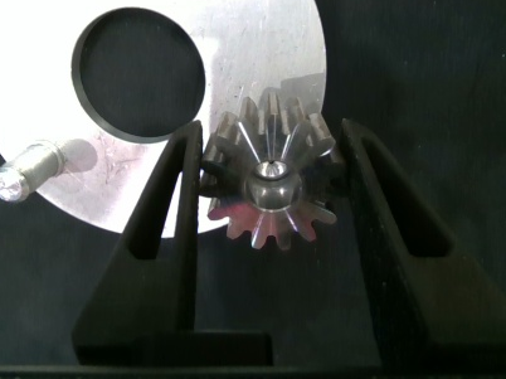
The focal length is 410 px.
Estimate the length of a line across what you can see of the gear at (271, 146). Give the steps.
Physical span ≈ 4.2 cm
Opposite edges: (271, 92), (271, 236)
Span in the image = 236 - 92 = 144 px
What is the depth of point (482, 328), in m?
0.06
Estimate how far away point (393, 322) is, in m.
0.08
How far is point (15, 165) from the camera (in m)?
0.15
